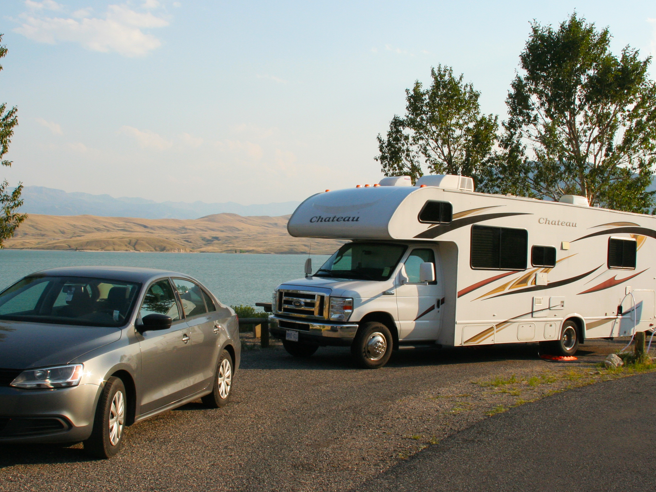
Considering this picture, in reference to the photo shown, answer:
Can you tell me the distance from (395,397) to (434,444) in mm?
2378

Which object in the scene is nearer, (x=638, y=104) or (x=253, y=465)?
(x=253, y=465)

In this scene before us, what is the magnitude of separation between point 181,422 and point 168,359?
0.98 metres

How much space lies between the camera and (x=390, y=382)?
10474 millimetres

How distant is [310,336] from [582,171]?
70.0 feet

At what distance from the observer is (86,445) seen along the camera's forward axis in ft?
18.5

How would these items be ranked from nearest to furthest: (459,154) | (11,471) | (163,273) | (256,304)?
(11,471)
(163,273)
(256,304)
(459,154)

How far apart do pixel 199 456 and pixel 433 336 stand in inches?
285

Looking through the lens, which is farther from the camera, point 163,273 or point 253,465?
point 163,273

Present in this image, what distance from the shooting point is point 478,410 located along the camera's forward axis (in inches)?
338

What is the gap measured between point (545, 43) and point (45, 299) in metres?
27.8

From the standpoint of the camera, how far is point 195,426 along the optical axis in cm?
713

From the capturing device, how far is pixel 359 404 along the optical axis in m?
8.65

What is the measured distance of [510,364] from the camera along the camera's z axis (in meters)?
13.3

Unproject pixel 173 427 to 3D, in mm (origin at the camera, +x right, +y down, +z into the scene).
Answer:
(-1583, 1864, 7070)

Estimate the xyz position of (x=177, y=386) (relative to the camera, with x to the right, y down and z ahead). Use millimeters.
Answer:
(-1513, 1416, 6921)

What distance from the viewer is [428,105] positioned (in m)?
27.0

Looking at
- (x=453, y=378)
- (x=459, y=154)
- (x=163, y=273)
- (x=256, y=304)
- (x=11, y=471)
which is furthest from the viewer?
(x=459, y=154)

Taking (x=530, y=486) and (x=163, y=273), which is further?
(x=163, y=273)

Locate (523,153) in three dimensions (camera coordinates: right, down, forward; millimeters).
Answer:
(8454, -3975, 30171)

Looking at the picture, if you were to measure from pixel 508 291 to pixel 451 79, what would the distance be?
15411 mm

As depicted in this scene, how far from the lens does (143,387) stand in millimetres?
6231

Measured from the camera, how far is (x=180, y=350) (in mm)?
6950
